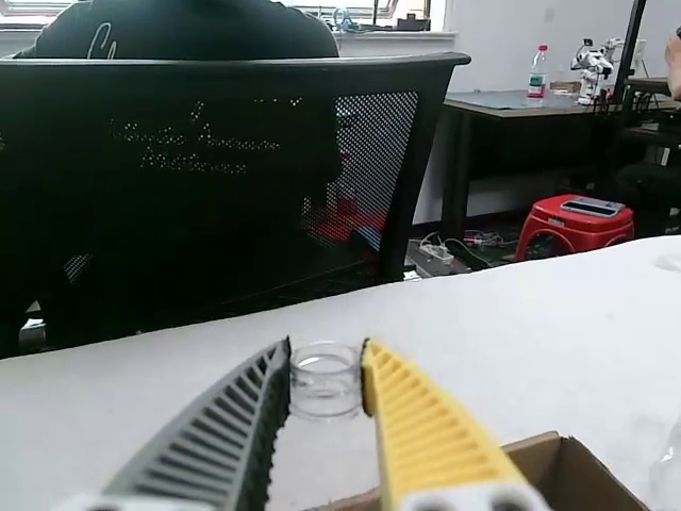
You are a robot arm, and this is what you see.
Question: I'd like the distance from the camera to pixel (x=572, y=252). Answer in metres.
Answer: 1.45 meters.

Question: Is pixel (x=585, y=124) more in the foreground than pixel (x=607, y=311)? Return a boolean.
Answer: False

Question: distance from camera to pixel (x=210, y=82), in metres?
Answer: 0.40 meters.

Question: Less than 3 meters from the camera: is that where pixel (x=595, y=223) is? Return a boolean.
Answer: True

